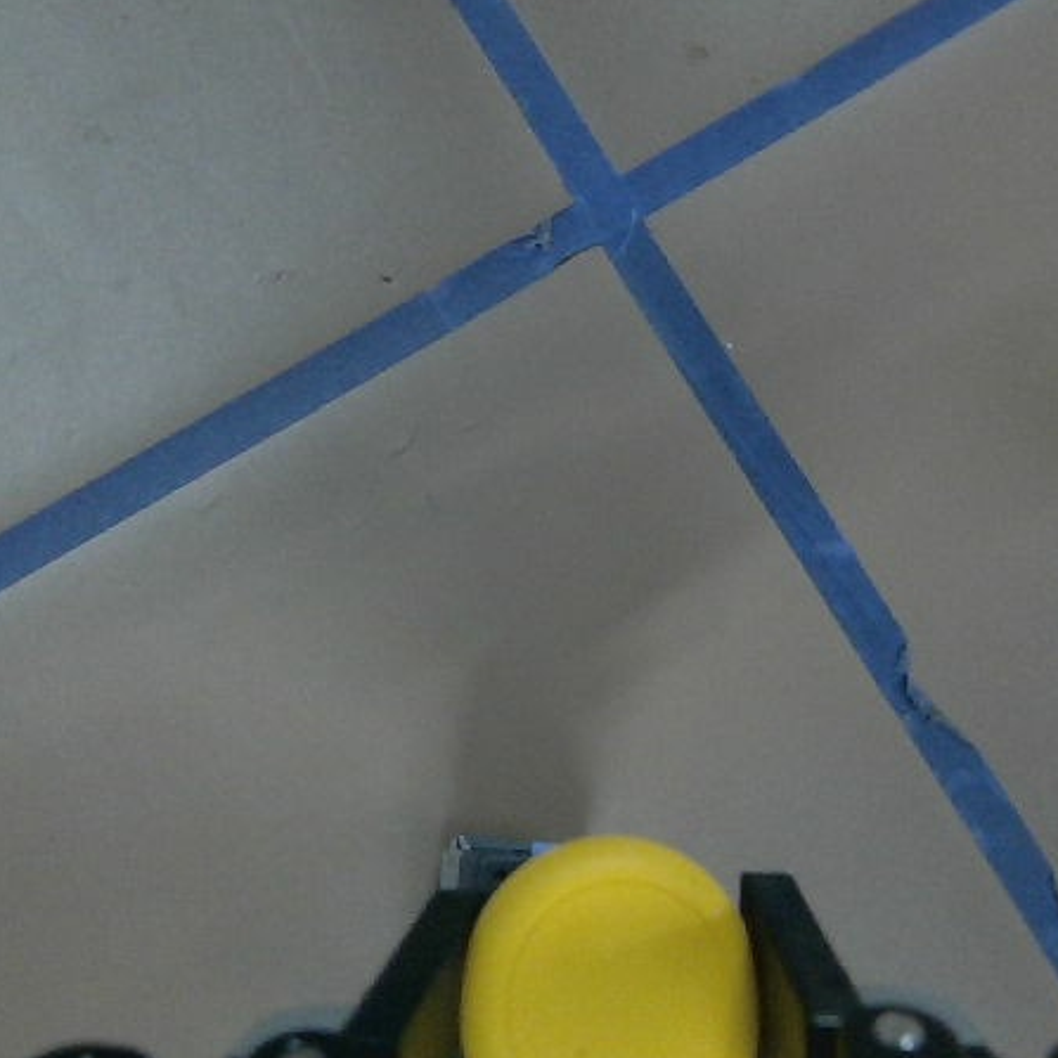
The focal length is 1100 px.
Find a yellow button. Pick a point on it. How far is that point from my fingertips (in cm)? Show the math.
Where the fingertips would meet: at (603, 953), depth ≈ 16.0 cm
Yellow button: at (607, 981), depth ≈ 13.8 cm
Ahead = object depth - fingertip depth = 13.8 - 16.0 = -2.2 cm
Right of the fingertips ≈ -0.1 cm
Down from the fingertips ≈ -0.5 cm
Distance = √(ahead² + right² + down²) = √((-2.2)² + (-0.1)² + (-0.5)²) = 2.3 cm
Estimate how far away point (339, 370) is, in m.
0.22
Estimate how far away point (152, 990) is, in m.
0.21
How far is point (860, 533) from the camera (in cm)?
21.6
